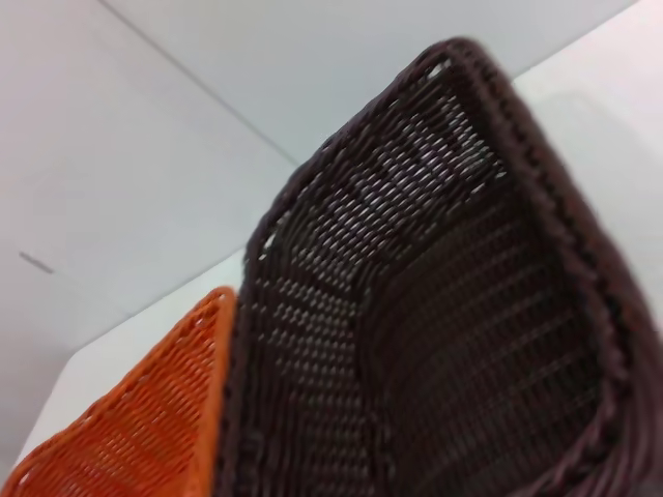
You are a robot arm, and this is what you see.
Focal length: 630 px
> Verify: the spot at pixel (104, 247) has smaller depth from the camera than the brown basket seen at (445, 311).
No
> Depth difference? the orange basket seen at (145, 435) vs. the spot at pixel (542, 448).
0.220 m
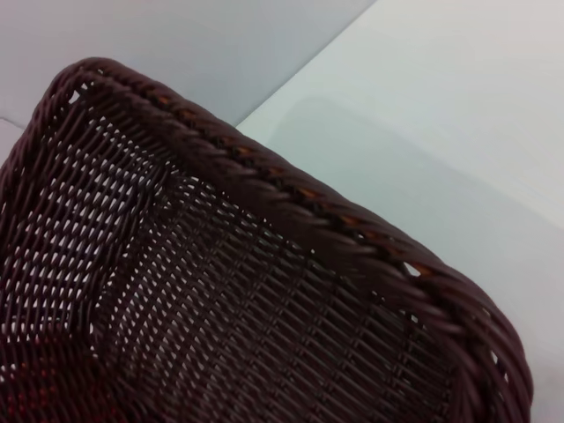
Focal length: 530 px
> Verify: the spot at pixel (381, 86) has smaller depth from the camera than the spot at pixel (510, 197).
No
